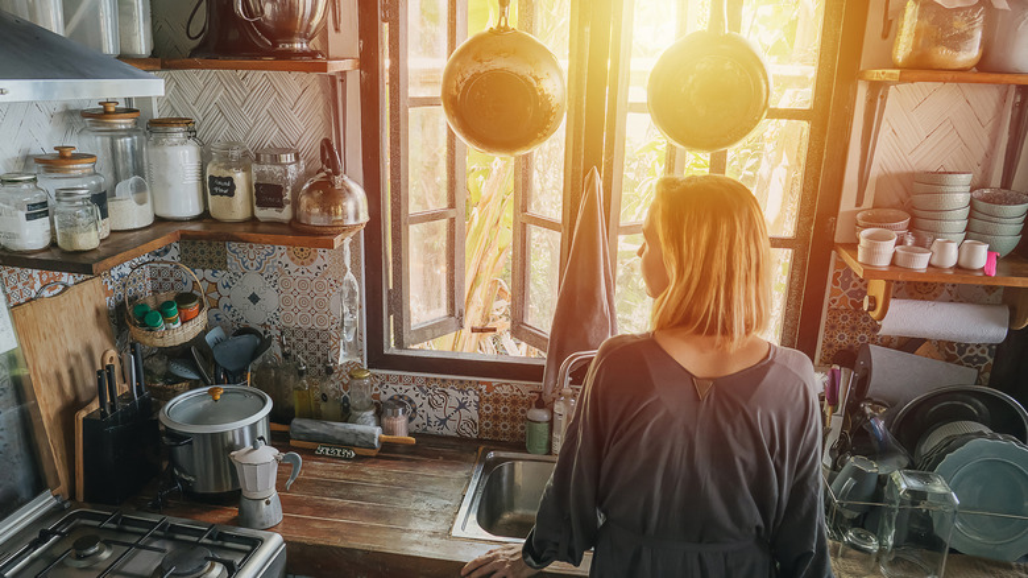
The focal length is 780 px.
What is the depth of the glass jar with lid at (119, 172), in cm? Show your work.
Edges: (108, 100), (122, 231)
True size across the view ≈ 33.5 cm
Size in the image = √((122 − 108)² + (231 − 100)²) = 132 px
Distance = focal length × true size / size in the image = 780 × 33.5 / 132 = 198.0 cm
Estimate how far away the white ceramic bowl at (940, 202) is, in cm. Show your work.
Edges: (910, 203), (970, 201)
True size across the view ≈ 14.9 cm
Size in the image = √((970 − 910)² + (203 − 201)²) = 60 px
Distance = focal length × true size / size in the image = 780 × 14.9 / 60 = 193.7 cm
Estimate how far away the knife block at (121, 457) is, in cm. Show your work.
Edges: (122, 401), (122, 502)
True size across the view ≈ 25.3 cm
Size in the image = 502 − 401 = 101 px
Distance = focal length × true size / size in the image = 780 × 25.3 / 101 = 195.4 cm
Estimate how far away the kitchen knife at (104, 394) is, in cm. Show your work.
Edges: (101, 369), (105, 417)
True size across the view ≈ 11.8 cm
Size in the image = √((105 − 101)² + (417 − 369)²) = 48 px
Distance = focal length × true size / size in the image = 780 × 11.8 / 48 = 191.8 cm
